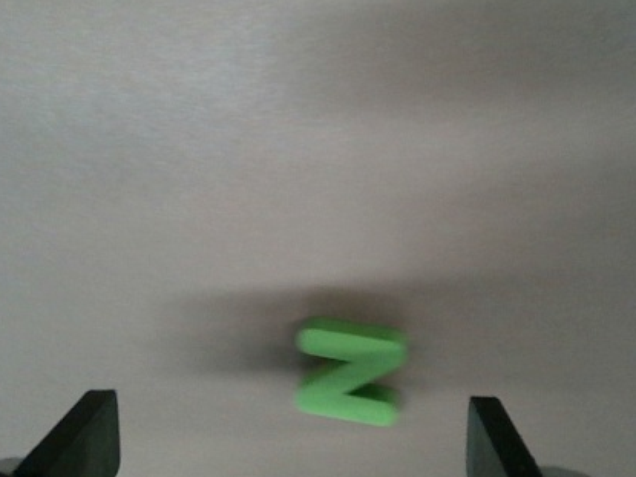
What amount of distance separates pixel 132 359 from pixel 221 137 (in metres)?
0.083

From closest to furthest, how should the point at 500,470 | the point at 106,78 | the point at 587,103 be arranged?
the point at 500,470 < the point at 587,103 < the point at 106,78

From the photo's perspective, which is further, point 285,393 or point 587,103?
point 285,393

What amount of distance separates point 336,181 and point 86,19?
8.9cm

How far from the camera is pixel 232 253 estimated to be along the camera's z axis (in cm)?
18.8

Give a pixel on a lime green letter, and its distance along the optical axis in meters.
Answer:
(350, 373), 0.185 meters

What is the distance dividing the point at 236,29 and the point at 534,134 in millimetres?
90

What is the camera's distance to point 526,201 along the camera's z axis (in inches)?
6.64

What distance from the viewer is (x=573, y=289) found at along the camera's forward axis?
0.174m

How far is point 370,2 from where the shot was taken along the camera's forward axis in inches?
6.30

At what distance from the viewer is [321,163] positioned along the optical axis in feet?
0.574

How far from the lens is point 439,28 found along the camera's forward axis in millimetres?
159

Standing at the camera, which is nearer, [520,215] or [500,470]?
[500,470]

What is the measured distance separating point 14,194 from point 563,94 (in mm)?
172

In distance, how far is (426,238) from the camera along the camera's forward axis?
176 millimetres

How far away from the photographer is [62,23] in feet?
0.578

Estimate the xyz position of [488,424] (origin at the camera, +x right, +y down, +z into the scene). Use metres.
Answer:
(0.038, 0.042, 0.135)

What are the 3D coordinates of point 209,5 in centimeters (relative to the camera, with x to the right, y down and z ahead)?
(-3.1, -6.7, 16.7)
